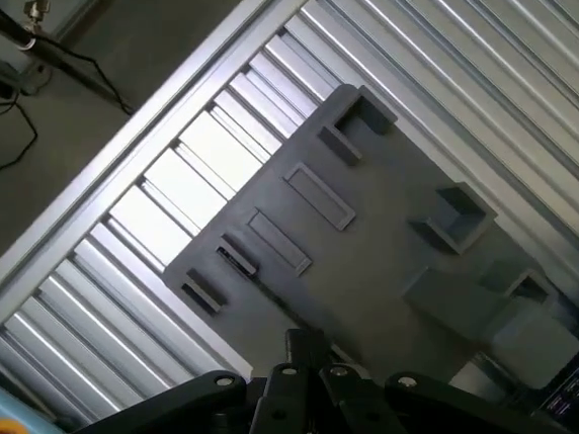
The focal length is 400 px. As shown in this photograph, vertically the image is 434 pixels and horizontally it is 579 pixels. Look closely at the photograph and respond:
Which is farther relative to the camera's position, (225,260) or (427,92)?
(427,92)

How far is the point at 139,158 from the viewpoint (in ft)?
0.998

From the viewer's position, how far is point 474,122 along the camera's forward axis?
31.5 centimetres

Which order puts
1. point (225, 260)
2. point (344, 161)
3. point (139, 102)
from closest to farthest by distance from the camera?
point (225, 260) → point (344, 161) → point (139, 102)

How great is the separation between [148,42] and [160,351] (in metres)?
1.081

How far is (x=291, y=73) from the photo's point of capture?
1.016 feet

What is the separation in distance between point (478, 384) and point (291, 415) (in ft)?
0.953

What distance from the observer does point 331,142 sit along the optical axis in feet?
0.931

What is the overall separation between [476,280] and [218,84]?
24.8 centimetres

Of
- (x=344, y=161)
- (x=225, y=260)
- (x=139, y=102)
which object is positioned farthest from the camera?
(x=139, y=102)

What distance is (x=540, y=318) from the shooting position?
167mm

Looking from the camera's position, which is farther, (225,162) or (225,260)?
(225,162)

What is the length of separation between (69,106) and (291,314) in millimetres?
1142

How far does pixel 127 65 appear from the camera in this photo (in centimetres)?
113.9

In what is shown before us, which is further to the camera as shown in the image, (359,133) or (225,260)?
(359,133)

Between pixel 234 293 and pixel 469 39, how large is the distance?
10.60 inches

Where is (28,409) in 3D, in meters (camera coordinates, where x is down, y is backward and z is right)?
(0.134, -0.266, -0.181)

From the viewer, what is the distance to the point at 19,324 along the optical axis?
30.0 centimetres

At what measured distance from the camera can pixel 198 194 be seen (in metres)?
0.306

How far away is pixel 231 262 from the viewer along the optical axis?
275mm

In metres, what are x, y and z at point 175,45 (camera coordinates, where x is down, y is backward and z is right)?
(-0.499, -1.139, -0.330)

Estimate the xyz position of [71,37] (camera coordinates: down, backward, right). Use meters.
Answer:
(-0.526, -1.136, -0.640)

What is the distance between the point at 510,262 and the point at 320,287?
0.477ft
